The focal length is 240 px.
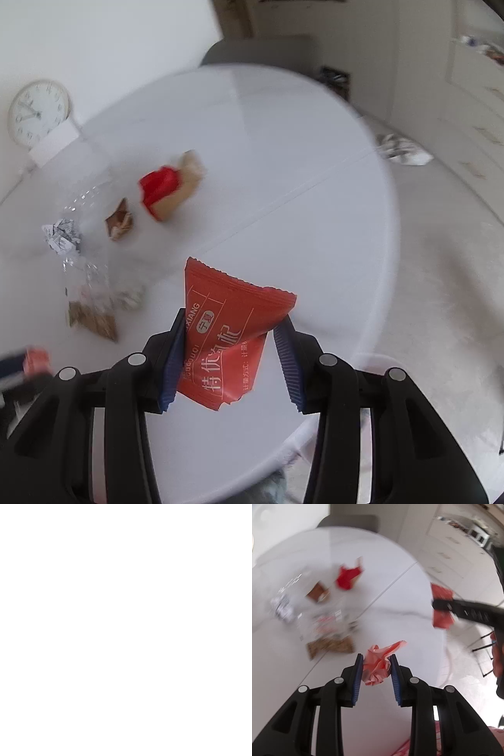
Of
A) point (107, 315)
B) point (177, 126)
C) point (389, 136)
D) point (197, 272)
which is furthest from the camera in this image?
point (389, 136)

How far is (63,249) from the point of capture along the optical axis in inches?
10.62

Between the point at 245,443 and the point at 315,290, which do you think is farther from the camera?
the point at 315,290

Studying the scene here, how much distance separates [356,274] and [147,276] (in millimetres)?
233

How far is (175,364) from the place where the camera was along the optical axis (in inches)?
3.27

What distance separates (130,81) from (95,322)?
2.780 ft

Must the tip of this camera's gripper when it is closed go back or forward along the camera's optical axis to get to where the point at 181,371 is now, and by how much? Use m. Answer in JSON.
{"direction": "back", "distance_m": 0.037}

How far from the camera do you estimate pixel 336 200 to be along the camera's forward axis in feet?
0.915

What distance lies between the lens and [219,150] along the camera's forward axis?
0.361 metres

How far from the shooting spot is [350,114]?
0.376 metres

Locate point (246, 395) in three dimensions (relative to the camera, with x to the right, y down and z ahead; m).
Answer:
(-0.002, 0.128, 0.187)

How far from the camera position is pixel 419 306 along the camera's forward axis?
34.24 inches

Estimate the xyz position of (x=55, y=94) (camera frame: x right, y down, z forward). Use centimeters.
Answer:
(-62.3, -52.8, 44.7)

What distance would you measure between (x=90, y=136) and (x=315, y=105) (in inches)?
24.98

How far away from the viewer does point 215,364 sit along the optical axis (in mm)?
96

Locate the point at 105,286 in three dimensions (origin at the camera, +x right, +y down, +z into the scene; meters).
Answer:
(-0.161, 0.038, 0.228)

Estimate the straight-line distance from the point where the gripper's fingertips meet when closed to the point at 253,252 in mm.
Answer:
137

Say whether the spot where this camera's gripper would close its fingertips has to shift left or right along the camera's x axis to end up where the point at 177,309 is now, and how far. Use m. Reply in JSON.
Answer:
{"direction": "left", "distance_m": 0.067}

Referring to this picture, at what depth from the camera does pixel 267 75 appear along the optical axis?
0.521 meters

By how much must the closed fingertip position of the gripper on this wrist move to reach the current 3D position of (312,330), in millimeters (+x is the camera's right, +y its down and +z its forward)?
(67, 34, 81)

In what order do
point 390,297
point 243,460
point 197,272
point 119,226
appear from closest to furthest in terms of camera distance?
point 197,272 → point 243,460 → point 119,226 → point 390,297

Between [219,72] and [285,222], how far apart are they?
64.0 centimetres

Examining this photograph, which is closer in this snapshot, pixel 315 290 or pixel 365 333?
pixel 365 333

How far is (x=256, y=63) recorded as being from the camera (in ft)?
2.035

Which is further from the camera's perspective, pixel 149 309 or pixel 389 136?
pixel 389 136

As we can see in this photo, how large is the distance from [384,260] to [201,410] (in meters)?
0.238

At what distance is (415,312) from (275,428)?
0.999 metres
